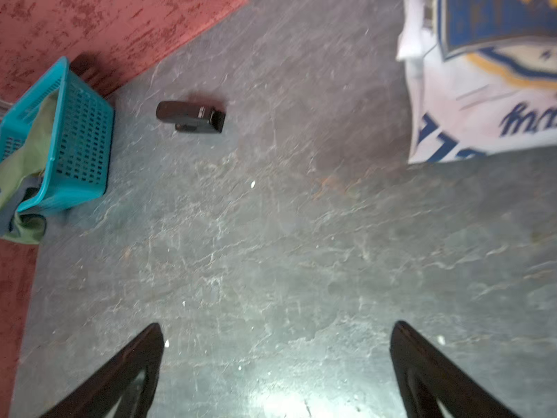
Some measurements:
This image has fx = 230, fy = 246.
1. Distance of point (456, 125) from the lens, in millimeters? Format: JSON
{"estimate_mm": 182}
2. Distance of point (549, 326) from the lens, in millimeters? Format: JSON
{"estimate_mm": 165}
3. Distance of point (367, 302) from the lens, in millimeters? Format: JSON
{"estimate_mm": 219}
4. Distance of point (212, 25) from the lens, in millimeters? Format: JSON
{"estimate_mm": 398}
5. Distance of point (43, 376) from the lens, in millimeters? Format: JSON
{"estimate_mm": 463}
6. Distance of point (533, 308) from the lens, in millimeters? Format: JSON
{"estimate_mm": 170}
